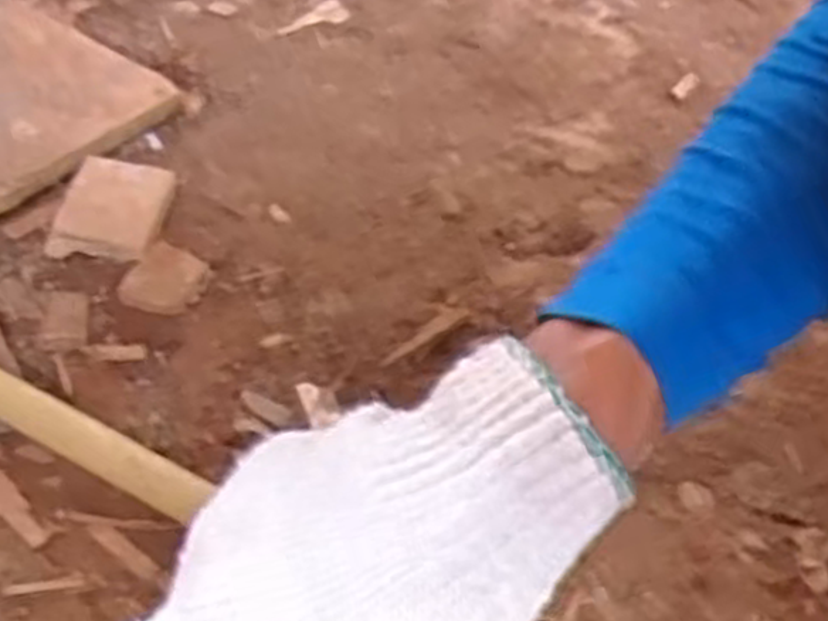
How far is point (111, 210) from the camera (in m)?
0.57
